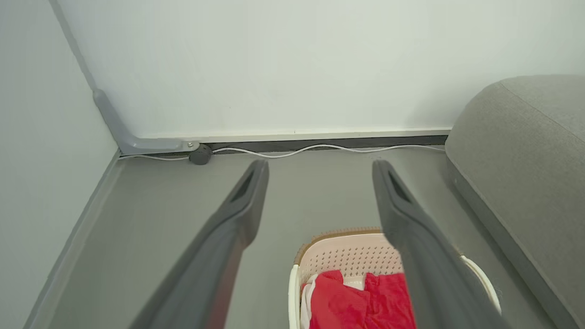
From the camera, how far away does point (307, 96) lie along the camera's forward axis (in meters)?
0.678

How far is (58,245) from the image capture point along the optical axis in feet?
1.645

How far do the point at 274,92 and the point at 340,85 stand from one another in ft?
0.560

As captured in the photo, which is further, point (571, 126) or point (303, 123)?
point (303, 123)

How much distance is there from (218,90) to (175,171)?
237mm

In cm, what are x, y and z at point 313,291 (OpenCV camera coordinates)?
(3.2, 19.1, 39.2)

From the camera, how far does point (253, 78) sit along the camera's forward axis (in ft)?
2.131

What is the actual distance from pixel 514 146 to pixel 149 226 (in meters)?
0.747

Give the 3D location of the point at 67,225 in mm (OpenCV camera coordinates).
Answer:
(-444, 121, 528)

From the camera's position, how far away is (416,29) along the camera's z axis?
55.3 cm

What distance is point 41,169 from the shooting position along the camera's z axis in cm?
46.8

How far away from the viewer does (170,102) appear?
67.7 centimetres

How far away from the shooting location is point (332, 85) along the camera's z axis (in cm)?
65.3

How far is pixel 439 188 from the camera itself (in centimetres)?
68.3

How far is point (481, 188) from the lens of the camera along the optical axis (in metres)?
0.528

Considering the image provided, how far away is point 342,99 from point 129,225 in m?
0.576

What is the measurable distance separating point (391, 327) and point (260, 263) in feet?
0.854

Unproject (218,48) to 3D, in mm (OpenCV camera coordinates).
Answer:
(-169, -268, 597)

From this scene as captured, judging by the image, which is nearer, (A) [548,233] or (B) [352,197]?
(A) [548,233]

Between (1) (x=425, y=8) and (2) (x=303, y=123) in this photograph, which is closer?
(1) (x=425, y=8)

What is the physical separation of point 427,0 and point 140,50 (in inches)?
25.03
